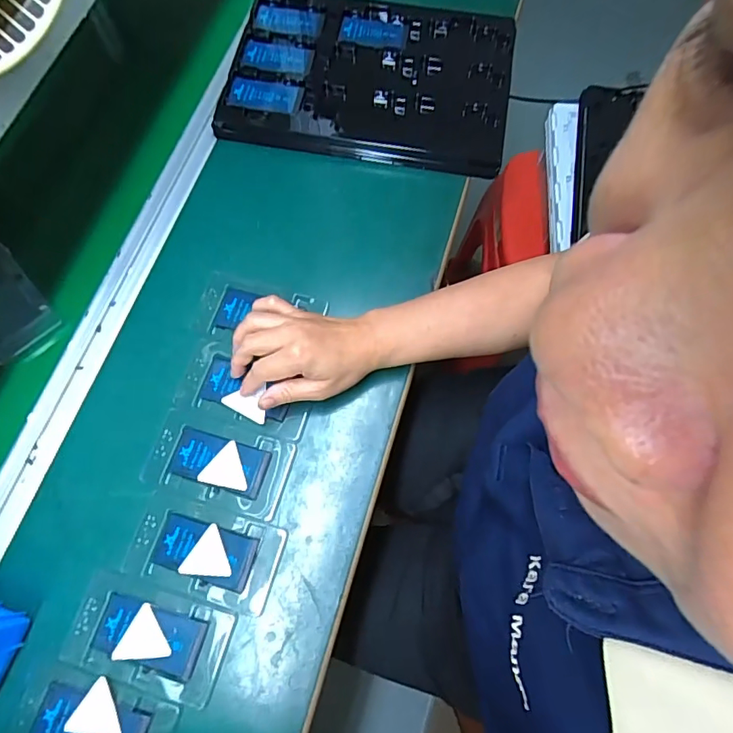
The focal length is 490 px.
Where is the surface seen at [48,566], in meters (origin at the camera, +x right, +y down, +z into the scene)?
(-0.279, 0.175, 0.430)

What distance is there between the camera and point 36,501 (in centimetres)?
45.5

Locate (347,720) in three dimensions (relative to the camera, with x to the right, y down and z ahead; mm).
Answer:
(-31, 588, 814)

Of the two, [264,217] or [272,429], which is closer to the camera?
[272,429]

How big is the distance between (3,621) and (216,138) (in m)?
0.517

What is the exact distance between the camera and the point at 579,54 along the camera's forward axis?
4.814 feet

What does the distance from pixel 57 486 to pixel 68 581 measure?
3.39 inches

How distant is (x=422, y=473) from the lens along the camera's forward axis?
59.6 cm

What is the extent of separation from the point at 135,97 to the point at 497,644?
2.849 ft

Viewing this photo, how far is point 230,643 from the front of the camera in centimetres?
41.3

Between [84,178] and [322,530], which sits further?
[84,178]

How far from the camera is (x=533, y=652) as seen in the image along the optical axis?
23.3 cm

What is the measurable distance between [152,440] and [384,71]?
50.4 cm

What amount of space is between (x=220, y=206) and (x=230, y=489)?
0.310m

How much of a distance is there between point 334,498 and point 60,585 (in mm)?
245

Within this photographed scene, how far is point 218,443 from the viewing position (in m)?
0.459

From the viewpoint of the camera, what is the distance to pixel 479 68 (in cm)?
57.9

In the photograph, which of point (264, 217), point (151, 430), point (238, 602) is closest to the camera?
point (238, 602)

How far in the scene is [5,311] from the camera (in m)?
0.502

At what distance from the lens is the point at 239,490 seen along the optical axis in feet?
1.461

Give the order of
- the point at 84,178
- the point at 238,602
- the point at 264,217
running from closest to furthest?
the point at 238,602
the point at 264,217
the point at 84,178

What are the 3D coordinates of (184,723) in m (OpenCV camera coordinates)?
(-0.147, 0.287, 0.394)

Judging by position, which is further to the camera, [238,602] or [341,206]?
[341,206]
